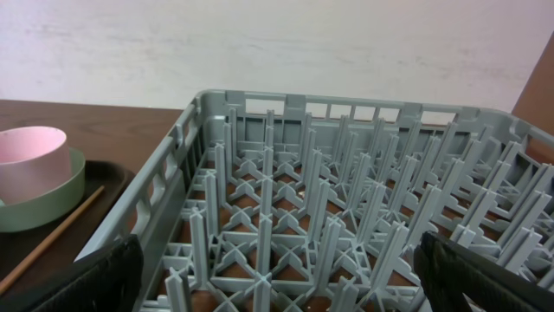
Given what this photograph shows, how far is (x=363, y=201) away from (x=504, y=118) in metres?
0.279

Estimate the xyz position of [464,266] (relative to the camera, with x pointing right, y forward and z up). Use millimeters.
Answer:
(48, 70, -28)

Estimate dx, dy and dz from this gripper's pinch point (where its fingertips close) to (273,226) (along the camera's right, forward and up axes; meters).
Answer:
(0.000, 0.227, -0.047)

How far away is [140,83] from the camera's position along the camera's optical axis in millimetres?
590

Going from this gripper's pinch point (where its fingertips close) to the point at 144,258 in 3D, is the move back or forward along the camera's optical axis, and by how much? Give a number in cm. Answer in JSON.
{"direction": "forward", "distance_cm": 13.6}

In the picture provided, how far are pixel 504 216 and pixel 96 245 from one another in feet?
1.474

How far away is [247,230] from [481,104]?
59.1 centimetres

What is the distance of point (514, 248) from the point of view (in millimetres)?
257

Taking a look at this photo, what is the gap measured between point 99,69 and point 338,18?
0.493 meters

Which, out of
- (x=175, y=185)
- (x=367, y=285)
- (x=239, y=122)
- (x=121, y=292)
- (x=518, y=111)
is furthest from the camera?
(x=518, y=111)

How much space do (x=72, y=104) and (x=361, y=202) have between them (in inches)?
24.68

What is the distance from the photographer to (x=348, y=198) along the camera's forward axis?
0.342 meters

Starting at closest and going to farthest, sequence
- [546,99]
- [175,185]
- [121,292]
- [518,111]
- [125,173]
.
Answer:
[121,292] → [175,185] → [125,173] → [546,99] → [518,111]

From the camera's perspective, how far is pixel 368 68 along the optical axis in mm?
569

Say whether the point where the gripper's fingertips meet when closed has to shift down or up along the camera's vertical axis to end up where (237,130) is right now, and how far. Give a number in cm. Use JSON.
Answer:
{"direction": "up", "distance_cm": 7.5}

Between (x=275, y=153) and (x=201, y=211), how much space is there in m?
0.166

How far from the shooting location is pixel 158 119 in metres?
0.569

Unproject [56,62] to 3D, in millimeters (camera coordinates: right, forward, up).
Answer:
(-445, 568, 188)

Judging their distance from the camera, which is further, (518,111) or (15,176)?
(518,111)

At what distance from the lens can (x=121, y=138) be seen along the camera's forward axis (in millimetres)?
493

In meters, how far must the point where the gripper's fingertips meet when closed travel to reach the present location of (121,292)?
0.048

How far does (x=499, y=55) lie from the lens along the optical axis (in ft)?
1.805

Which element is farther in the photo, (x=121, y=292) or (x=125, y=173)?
(x=125, y=173)

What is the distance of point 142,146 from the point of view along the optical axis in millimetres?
474

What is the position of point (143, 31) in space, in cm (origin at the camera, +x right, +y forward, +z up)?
(-25.4, 54.1, 23.9)

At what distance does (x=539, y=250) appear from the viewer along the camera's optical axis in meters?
0.304
